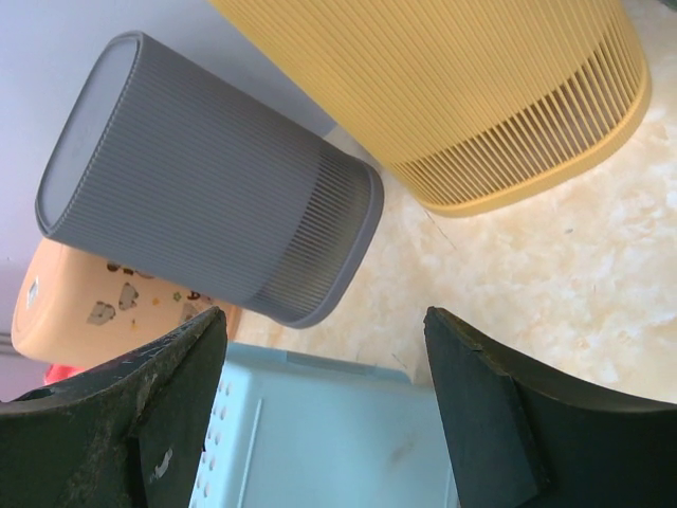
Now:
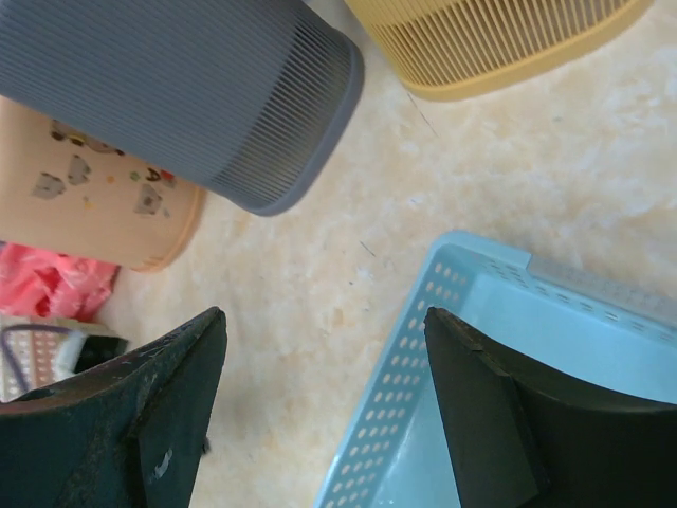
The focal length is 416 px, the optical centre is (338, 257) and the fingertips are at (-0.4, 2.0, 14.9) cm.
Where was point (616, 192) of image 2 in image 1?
[637, 299]
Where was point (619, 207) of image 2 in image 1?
[643, 315]
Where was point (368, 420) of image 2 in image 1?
out of view
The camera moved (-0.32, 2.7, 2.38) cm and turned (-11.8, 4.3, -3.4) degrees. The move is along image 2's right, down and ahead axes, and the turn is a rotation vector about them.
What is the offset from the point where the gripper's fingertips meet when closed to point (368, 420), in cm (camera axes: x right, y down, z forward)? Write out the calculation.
Same point in image 1: out of view, so can't triangulate
Estimated depth ≈ 30.6 cm
Right of the camera = (x − centre x) × depth / focal length = (368 − 338) × 30.6 / 416 = 2.2 cm
Down from the camera = (y − centre y) × depth / focal length = (420 − 257) × 30.6 / 416 = 12.0 cm
From the fingertips = (right, down, depth) − fingertips = (2.2, 12.0, 30.6) − (-0.4, 2.0, 14.9) = (2.6, 10.0, 15.7) cm
Is that point where the fingertips would close? no
